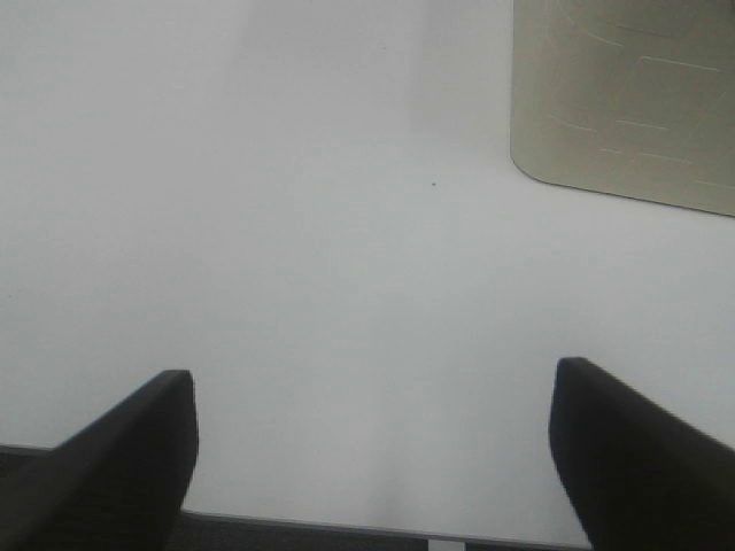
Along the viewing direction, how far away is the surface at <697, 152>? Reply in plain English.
The distance between the lens and the surface at <697, 152> is 39.5 cm.
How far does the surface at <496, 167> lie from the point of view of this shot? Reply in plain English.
The z-distance from the camera to the surface at <496, 167> is 45.5 cm.
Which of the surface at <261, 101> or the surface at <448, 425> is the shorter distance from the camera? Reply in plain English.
From the camera's viewpoint, the closer of the surface at <261, 101> and the surface at <448, 425> is the surface at <448, 425>.
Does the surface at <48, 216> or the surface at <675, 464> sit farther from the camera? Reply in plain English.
Of the surface at <48, 216> and the surface at <675, 464>, the one sitting further away is the surface at <48, 216>.
